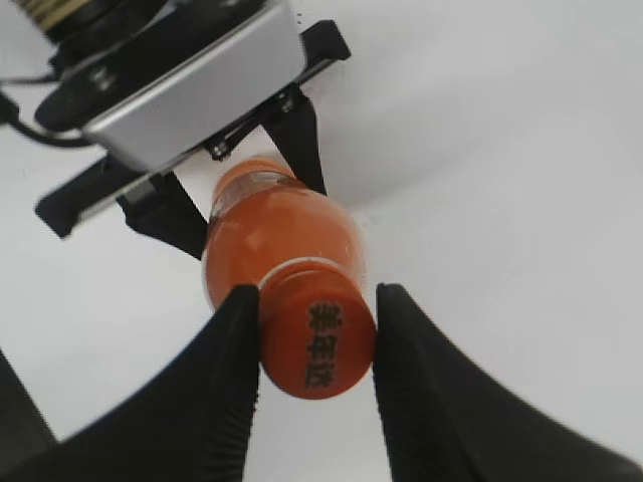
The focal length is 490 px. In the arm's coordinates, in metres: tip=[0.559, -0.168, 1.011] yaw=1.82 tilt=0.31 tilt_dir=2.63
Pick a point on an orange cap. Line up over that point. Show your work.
Orange cap: pixel (315, 325)
Going straight down, the gripper lands at: (319, 326)
Error right in the image ≈ -0.004 m
Error up in the image ≈ 0.005 m
Image right, in the arm's axes = (cos(yaw), sin(yaw)) = (cos(1.82), sin(1.82)) = (-0.247, 0.969)
Image up, in the arm's axes = (-sin(yaw), cos(yaw)) = (-0.969, -0.247)
Move = error right × image right + error up × image up = -0.004 × (-0.247, 0.969) + 0.005 × (-0.969, -0.247) = (-0.004, -0.005) m
New position = tip + move = (0.559, -0.168) + (-0.004, -0.005) = (0.555, -0.173) m
Length of the move = √((-0.004)² + (-0.005)²) = 0.006 m
Lined up to begin with (within 0.02 m)? 0.006 < 0.02, so yes
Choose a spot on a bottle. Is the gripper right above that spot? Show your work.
Bottle: pixel (279, 238)
Going straight down, the gripper lands at: (319, 326)
Error right in the image ≈ -0.005 m
Error up in the image ≈ 0.016 m
Image right, in the arm's axes = (cos(yaw), sin(yaw)) = (cos(1.82), sin(1.82)) = (-0.247, 0.969)
Image up, in the arm's axes = (-sin(yaw), cos(yaw)) = (-0.969, -0.247)
Move = error right × image right + error up × image up = -0.005 × (-0.247, 0.969) + 0.016 × (-0.969, -0.247) = (-0.014, -0.009) m
New position = tip + move = (0.559, -0.168) + (-0.014, -0.009) = (0.545, -0.177) m
Length of the move = √((-0.014)² + (-0.009)²) = 0.017 m
Lined up (within 0.02 m)? 0.017 < 0.02, so yes
